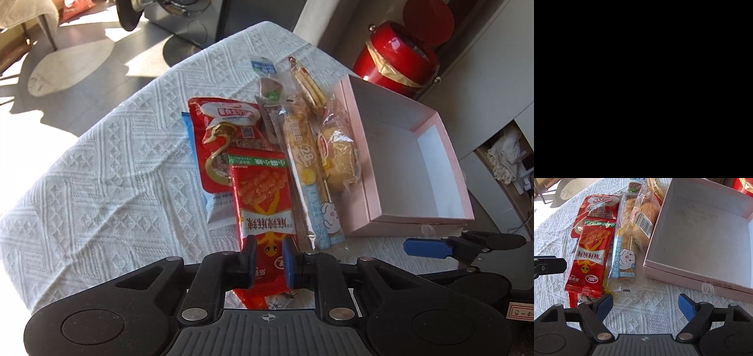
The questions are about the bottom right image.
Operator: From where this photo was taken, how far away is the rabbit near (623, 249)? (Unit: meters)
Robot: Approximately 0.219 meters
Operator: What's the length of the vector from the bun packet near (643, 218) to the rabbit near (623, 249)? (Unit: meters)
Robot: Approximately 0.060 meters
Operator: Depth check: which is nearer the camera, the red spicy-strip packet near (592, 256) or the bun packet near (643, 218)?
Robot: The bun packet
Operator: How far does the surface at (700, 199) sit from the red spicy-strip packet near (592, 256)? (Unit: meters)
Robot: Approximately 0.255 meters
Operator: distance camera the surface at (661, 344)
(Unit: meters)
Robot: Approximately 0.053 meters
